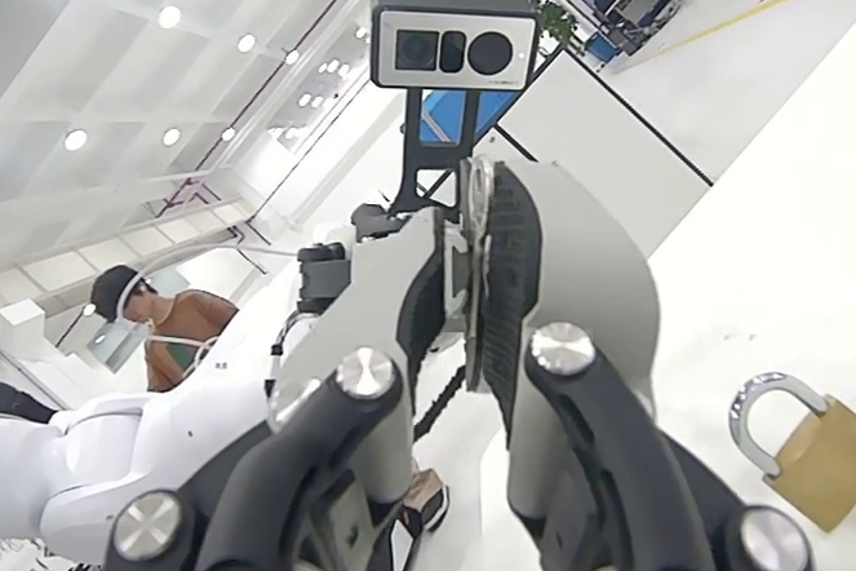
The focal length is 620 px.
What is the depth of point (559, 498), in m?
0.084
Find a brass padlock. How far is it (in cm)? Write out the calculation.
Position in the image: (830, 459)
Edges: (768, 481), (837, 401)
Span in pixels = √((837 − 768)² + (481 − 401)²) = 106 px
True span ≈ 4.2 cm
Distance = focal length × true span / span in pixels = 620 × 4.2 / 106 = 24.6 cm
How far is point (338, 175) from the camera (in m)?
6.143
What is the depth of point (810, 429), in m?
0.238
